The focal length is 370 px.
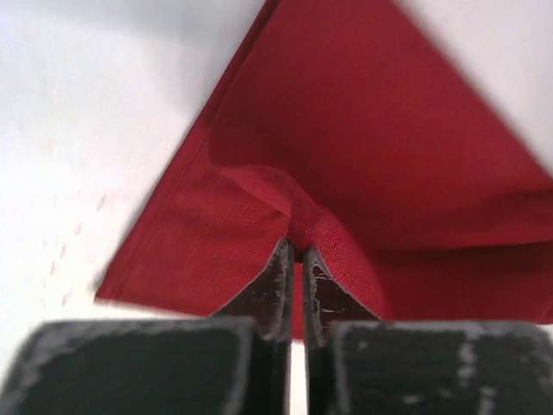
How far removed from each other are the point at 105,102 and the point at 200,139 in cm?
4.8

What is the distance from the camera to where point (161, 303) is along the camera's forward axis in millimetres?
243

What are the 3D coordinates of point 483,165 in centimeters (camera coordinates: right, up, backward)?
(17.4, 3.5, -29.9)

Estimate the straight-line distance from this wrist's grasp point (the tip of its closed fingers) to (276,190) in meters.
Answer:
0.082

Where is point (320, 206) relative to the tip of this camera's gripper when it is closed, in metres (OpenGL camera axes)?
(0.021, 0.019, -0.110)

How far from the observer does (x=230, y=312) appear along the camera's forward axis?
3.24 inches

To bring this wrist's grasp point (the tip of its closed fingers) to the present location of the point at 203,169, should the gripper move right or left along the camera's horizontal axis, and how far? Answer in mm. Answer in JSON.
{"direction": "left", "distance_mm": 51}

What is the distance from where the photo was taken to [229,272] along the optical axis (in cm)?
25.3

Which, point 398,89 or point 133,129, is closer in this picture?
point 133,129

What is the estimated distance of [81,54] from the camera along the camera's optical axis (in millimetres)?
175

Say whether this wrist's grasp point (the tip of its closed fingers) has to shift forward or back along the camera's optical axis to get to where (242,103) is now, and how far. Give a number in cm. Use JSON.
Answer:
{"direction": "forward", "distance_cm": 5.9}

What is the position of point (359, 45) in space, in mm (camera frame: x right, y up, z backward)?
(49, 96, -217)

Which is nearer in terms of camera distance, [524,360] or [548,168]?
[524,360]

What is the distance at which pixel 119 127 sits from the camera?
194 mm

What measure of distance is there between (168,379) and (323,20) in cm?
21.1

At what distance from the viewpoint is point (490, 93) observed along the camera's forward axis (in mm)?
274

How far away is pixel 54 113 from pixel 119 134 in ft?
0.094

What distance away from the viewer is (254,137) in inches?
8.65

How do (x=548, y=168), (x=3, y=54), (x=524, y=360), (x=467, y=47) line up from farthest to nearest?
(x=548, y=168), (x=467, y=47), (x=3, y=54), (x=524, y=360)

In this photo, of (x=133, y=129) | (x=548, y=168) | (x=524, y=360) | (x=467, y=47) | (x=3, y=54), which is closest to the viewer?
(x=524, y=360)

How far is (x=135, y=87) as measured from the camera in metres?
0.188

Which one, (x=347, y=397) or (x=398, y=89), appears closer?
(x=347, y=397)

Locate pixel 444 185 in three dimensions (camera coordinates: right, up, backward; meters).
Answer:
(0.138, 0.018, -0.294)

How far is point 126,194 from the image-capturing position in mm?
209

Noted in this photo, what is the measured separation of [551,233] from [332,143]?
0.256 metres

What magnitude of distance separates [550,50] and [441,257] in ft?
0.622

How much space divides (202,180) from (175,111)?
4.1cm
